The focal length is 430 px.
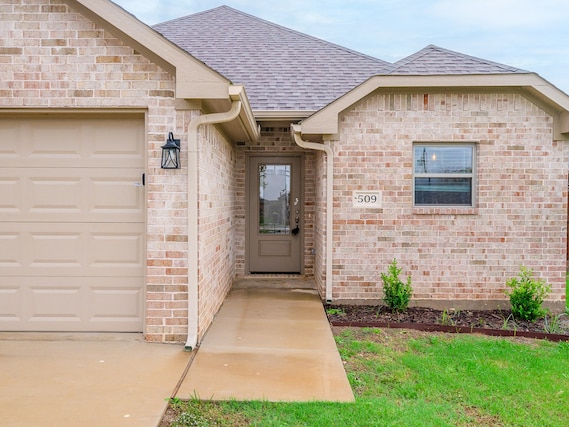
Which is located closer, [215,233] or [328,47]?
[215,233]

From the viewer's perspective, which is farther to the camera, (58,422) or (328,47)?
(328,47)

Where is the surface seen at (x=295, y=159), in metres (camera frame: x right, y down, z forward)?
(0.22, -1.06, 8.40)

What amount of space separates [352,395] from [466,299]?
151 inches

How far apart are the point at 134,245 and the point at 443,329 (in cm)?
399

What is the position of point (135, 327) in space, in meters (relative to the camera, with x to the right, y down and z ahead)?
(-1.66, 1.27, 4.75)

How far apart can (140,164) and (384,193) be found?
3668 mm

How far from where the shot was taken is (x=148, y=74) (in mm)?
4501

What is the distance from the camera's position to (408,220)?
6.61m

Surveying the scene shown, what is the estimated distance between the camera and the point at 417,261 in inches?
261

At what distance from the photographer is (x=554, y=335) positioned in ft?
17.4

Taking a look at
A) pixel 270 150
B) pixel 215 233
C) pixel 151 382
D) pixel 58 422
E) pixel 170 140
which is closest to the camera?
pixel 58 422

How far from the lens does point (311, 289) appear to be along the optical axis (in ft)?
24.6

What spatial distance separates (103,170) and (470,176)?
526 cm

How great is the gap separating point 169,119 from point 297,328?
290cm

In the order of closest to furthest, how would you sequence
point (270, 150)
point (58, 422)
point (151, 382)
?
point (58, 422) → point (151, 382) → point (270, 150)

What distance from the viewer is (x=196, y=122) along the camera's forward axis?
14.6 feet

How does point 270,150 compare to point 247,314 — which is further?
point 270,150

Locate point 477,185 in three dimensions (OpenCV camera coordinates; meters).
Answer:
(2.97, -0.43, 6.60)

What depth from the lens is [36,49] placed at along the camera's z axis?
14.6 feet

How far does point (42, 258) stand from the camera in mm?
4710

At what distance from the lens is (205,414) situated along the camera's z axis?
10.4 feet

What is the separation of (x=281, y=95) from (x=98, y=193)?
406 cm
